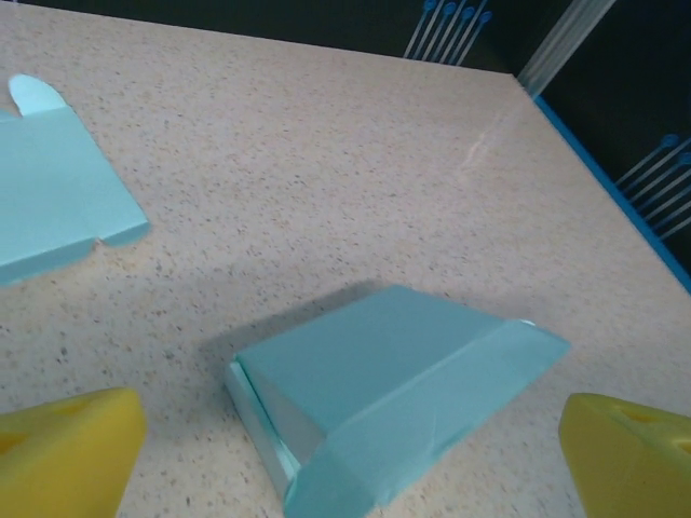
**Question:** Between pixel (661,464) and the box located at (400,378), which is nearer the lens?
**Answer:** pixel (661,464)

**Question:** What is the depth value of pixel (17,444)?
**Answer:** around 0.070 m

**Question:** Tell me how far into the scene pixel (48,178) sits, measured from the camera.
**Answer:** around 0.333 m

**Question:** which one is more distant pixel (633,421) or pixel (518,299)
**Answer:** pixel (518,299)

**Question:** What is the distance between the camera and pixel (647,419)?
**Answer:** around 0.076 m

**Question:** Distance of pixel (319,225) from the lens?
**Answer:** around 0.406 m

